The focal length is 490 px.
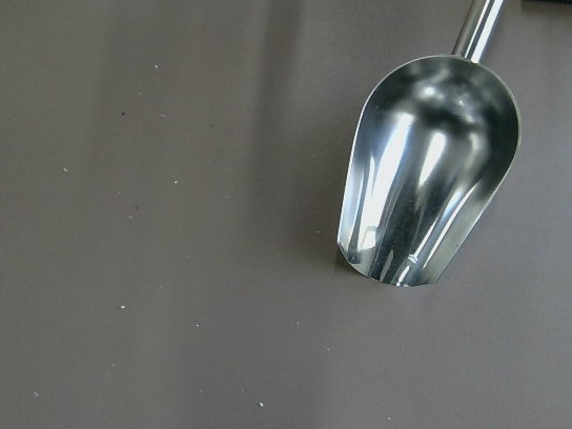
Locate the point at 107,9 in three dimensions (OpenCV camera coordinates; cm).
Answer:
(-13.9, -16.0, 38.3)

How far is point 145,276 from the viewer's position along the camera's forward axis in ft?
1.132

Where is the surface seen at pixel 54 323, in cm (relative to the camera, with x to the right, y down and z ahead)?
(-16.5, 7.7, 34.7)

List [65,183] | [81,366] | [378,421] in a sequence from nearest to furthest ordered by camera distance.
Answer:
[378,421]
[81,366]
[65,183]

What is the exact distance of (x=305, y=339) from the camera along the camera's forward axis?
0.326 metres

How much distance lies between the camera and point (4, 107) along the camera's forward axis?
1.243 feet

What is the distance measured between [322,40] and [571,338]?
0.264 meters

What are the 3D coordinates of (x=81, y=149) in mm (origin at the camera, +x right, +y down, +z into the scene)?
(-153, -48, 366)

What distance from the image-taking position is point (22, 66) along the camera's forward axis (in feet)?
1.256

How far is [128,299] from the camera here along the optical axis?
1.128 ft

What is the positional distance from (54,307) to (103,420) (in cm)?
8.6

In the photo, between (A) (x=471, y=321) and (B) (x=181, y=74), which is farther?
(B) (x=181, y=74)

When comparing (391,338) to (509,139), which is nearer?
(509,139)

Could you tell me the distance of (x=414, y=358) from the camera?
316 millimetres

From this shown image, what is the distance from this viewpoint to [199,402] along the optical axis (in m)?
0.327

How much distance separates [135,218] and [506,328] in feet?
0.869

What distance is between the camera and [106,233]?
1.159 ft

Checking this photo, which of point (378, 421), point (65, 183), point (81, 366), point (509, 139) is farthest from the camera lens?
point (65, 183)

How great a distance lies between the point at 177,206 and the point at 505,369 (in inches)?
9.70

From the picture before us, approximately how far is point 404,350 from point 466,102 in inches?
6.47

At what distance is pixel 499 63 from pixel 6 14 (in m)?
0.381

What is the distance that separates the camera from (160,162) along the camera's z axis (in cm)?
35.8

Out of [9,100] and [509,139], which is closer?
[509,139]
